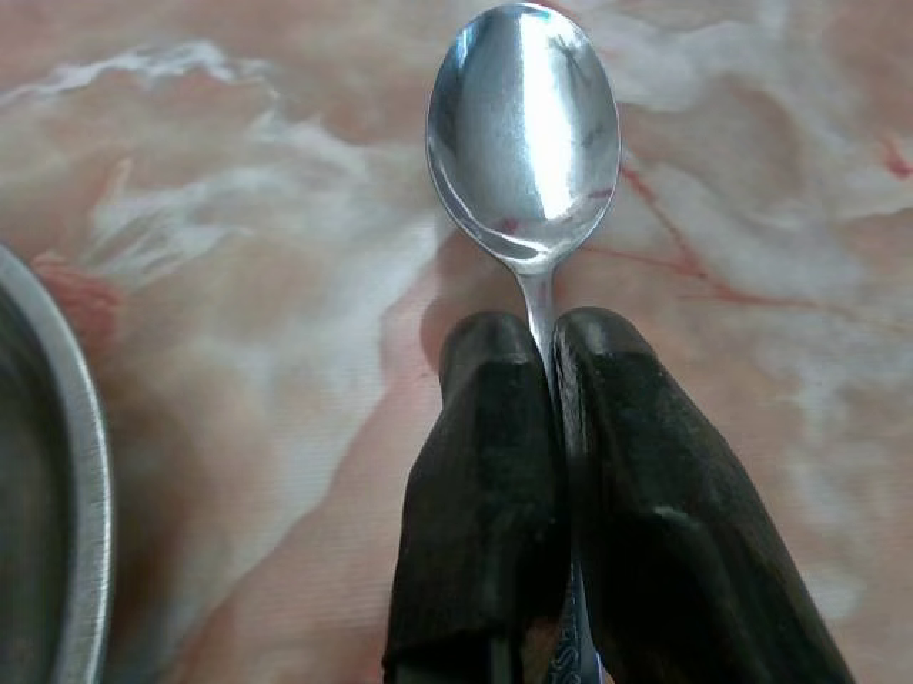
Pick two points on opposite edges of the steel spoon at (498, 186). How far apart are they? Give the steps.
Actual size ≈ 3.8 cm
Opposite edges: (430, 168), (602, 215)
Size in pixels = √((602 − 430)² + (215 − 168)²) = 178 px
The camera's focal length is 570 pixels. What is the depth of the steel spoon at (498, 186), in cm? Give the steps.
Depth = focal length × actual size ÷ size in pixels = 570 × 3.8 ÷ 178 = 12.2 cm
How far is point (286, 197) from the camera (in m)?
0.169
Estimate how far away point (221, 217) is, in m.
0.164
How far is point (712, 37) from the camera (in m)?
0.226
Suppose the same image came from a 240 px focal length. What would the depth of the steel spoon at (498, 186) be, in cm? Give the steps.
Depth = focal length × actual size ÷ size in pixels = 240 × 3.8 ÷ 178 = 5.1 cm
